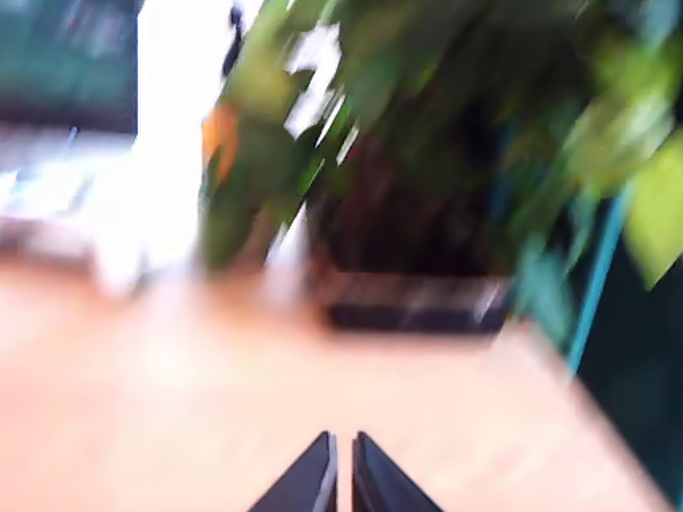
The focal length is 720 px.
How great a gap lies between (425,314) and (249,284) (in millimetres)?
136

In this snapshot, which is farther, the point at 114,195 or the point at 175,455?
the point at 114,195

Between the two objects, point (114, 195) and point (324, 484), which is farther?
point (114, 195)

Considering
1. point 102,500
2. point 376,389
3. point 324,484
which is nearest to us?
point 324,484

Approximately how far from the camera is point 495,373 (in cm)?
45.6

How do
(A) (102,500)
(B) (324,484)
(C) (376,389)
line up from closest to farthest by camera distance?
(B) (324,484) < (A) (102,500) < (C) (376,389)

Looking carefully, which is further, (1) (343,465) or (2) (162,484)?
(2) (162,484)

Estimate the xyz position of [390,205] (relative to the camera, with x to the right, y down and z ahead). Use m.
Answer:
(0.035, -0.036, 0.510)

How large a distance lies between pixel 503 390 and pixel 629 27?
22.7cm

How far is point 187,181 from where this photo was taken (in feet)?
1.848

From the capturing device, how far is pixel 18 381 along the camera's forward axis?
1.280 feet

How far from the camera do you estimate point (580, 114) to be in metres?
0.446

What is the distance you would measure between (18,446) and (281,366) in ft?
0.501

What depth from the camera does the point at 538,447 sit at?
0.391m

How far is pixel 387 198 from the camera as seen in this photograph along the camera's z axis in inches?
19.96

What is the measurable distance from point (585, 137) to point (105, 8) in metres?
0.283

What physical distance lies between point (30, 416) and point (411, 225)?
279 mm

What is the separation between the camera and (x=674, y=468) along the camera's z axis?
2.572ft

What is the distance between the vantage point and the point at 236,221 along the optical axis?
521 millimetres

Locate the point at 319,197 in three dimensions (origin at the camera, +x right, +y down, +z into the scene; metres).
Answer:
(-0.016, -0.041, 0.506)

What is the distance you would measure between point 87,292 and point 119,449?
0.170 m

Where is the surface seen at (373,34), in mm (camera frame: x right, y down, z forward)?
(19, -137, 456)

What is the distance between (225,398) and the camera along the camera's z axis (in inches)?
15.65
